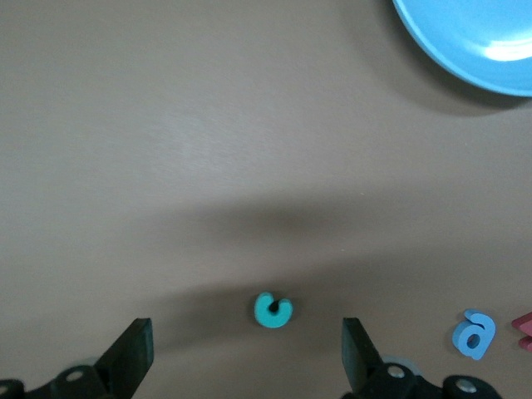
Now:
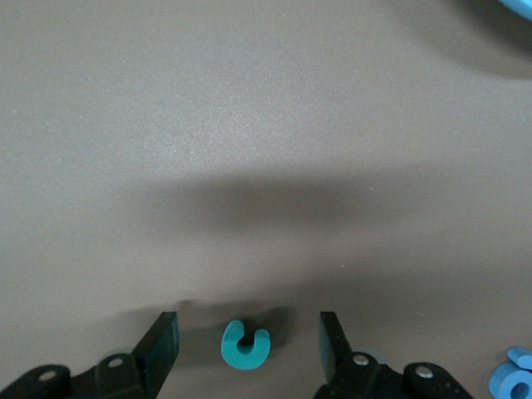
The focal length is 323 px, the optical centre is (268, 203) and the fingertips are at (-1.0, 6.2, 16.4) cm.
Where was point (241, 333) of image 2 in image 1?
[270, 300]
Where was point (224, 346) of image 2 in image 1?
[256, 310]
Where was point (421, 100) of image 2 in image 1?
[394, 131]
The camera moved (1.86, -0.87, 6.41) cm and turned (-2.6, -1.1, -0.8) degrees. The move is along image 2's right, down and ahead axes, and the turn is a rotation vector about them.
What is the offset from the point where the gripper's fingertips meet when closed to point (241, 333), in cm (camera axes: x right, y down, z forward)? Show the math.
Match in image 1: (270, 300)
Lens distortion: small
Without the rotation = (270, 300) rotated by (2.6, 1.1, 0.8) degrees = (275, 284)
Parallax in y = 284 - 333 = -49 px
Pixels from centre = 284 - 203 = 81 px
Depth = (focal length × move down - pixels from centre × move ahead) / parallax = (323 × (-0.87) - 81 × 6.41) / (-49) = (-281.01 - 519.21) / (-49) = -800.22 / (-49) = 16.3 cm
Right of the camera = (x - centre x) × depth / focal length = (241 - 268) × 16.3 / 323 = -1.4 cm
Down from the camera = (y - centre y) × depth / focal length = (333 - 203) × 16.3 / 323 = 6.6 cm
From the fingertips = (right, down, depth) - fingertips = (-1.4, 6.6, 16.3) - (-1.0, 6.2, 16.4) = (-0.4, 0.4, -0.1) cm
Between the fingers? yes
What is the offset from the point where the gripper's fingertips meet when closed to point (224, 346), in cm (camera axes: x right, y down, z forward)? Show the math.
Match in image 1: (256, 310)
Lens distortion: small
Without the rotation = (256, 310) rotated by (2.6, 1.1, 0.8) degrees = (261, 294)
Parallax in y = 294 - 346 = -52 px
Pixels from centre = 294 - 203 = 91 px
Depth = (focal length × move down - pixels from centre × move ahead) / parallax = (323 × (-0.87) - 91 × 6.41) / (-52) = (-281.01 - 583.31) / (-52) = -864.32 / (-52) = 16.6 cm
Right of the camera = (x - centre x) × depth / focal length = (224 - 268) × 16.6 / 323 = -2.3 cm
Down from the camera = (y - centre y) × depth / focal length = (346 - 203) × 16.6 / 323 = 7.3 cm
From the fingertips = (right, down, depth) - fingertips = (-2.3, 7.3, 16.6) - (-1.0, 6.2, 16.4) = (-1.3, 1.1, 0.2) cm
Between the fingers? maybe
